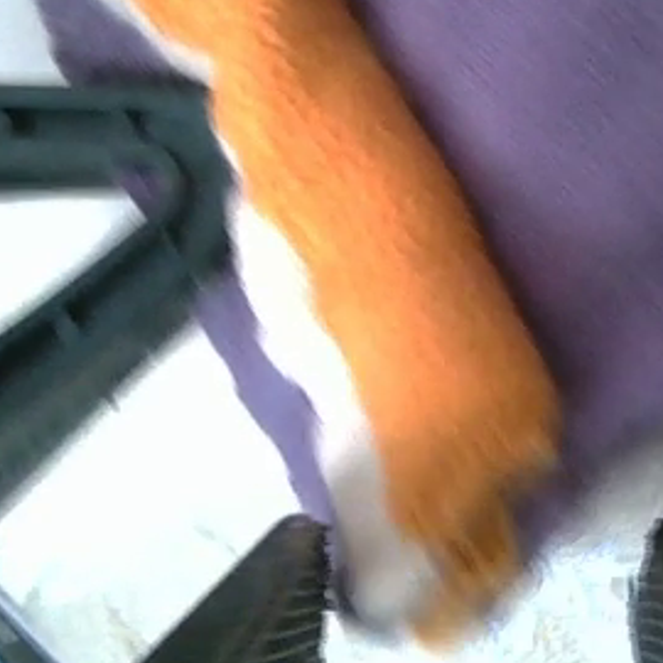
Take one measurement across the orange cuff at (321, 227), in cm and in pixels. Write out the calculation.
True size ≈ 2.4 cm
Edges: (239, 264), (448, 172)
Size in the image = √((448 - 239)² + (264 - 172)²) = 228 px
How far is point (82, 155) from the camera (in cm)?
11.4
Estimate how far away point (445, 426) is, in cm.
9.0
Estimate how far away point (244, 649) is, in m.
0.069
